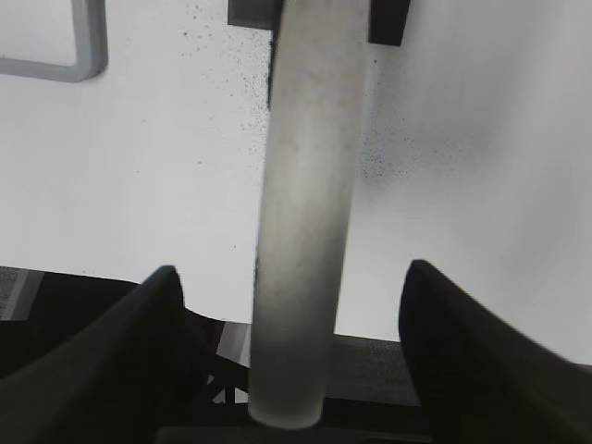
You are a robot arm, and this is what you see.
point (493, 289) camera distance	28 cm.
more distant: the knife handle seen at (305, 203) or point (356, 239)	Point (356, 239).
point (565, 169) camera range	24 cm.
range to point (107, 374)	8 cm.
